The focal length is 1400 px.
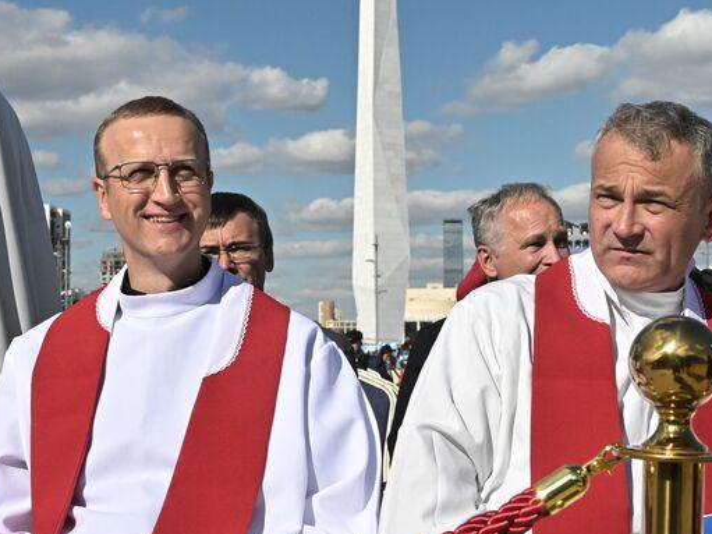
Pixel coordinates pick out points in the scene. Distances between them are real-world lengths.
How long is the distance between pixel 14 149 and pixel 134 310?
1.78 m

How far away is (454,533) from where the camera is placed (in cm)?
239

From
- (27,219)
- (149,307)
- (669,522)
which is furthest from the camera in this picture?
(27,219)

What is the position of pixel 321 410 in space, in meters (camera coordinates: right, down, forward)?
(-0.08, 0.35, 3.41)

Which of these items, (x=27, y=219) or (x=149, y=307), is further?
(x=27, y=219)

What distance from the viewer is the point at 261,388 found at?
341cm

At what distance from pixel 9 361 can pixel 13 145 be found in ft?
5.57

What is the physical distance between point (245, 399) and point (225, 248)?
176 cm

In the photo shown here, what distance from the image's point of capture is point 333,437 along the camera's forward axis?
338 cm

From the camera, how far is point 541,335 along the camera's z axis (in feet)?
10.8

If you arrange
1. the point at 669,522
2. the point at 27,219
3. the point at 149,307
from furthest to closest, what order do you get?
the point at 27,219 → the point at 149,307 → the point at 669,522

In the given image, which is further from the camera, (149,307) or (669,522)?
(149,307)

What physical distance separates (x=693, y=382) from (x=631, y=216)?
1.25 m

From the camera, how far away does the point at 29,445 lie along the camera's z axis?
3.41 meters

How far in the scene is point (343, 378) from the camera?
11.3ft

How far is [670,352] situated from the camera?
2048 millimetres

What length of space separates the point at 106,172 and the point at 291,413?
78 centimetres

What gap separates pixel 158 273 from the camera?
359cm

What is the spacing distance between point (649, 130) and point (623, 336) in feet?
1.65

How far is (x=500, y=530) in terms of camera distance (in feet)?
7.66

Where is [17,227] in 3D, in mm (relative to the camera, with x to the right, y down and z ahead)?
(-1219, -139, 5056)

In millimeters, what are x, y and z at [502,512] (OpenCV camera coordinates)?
(246, 412, 2328)
